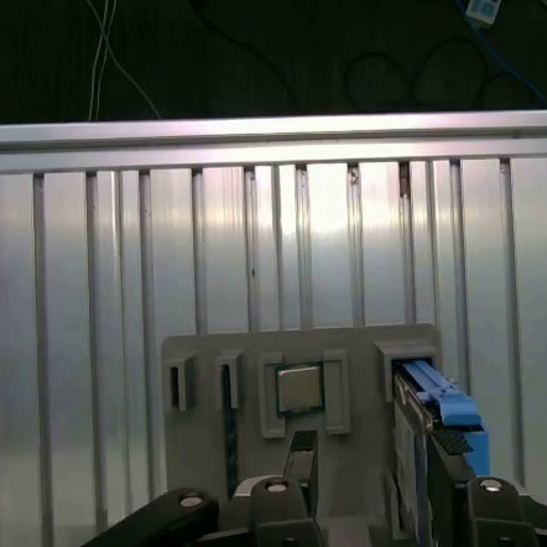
What's the minimum gripper opening that fits around the square chip?
32 millimetres.
How far would I have to move to get from the disk near (439, 399) to the grey tray near (323, 338) in a straight line?
152 millimetres.
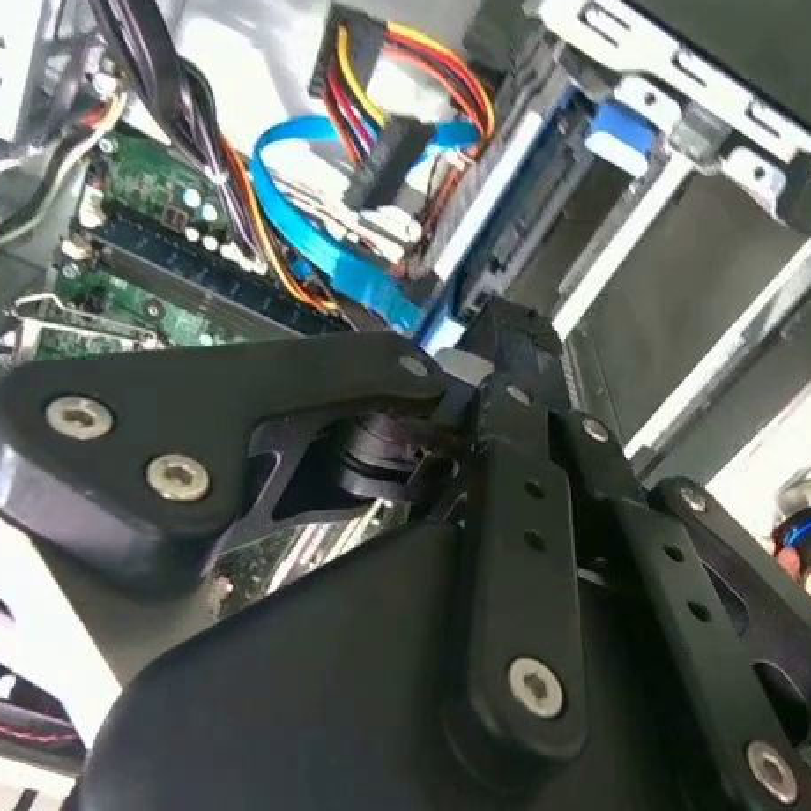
What's the minimum gripper opening that fits around the blue rail?
17 millimetres.
